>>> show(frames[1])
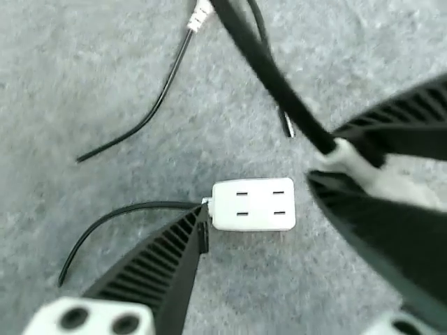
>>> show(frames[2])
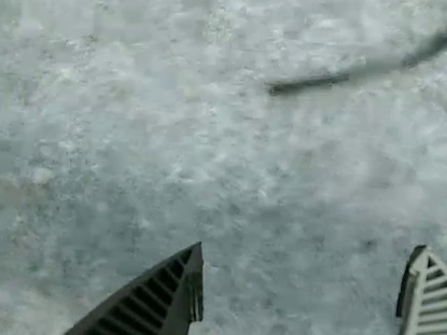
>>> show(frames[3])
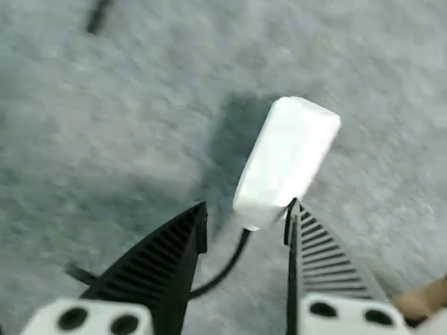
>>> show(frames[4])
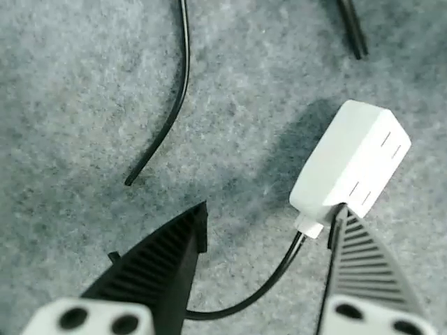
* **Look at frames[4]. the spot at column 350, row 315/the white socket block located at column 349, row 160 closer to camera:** The spot at column 350, row 315
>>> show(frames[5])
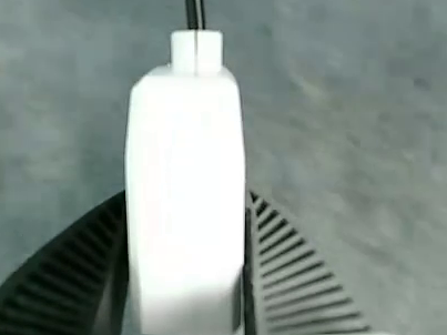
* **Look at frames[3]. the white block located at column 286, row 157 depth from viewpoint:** 0.120 m
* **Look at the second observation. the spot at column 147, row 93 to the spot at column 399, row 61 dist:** 0.083 m
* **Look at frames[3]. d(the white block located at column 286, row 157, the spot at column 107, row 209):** 0.090 m
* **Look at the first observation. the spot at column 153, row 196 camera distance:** 0.214 m
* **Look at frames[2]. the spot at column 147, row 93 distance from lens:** 0.165 m
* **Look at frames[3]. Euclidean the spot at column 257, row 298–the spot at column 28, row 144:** 0.137 m
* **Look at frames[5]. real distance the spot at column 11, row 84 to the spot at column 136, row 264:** 0.078 m
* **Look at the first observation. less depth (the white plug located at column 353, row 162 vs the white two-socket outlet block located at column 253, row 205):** The white plug
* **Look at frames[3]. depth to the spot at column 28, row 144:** 0.141 m
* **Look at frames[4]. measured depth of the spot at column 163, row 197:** 0.158 m
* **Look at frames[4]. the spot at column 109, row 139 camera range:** 0.151 m
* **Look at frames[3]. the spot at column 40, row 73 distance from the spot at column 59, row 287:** 0.118 m
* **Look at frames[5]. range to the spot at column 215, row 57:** 0.106 m
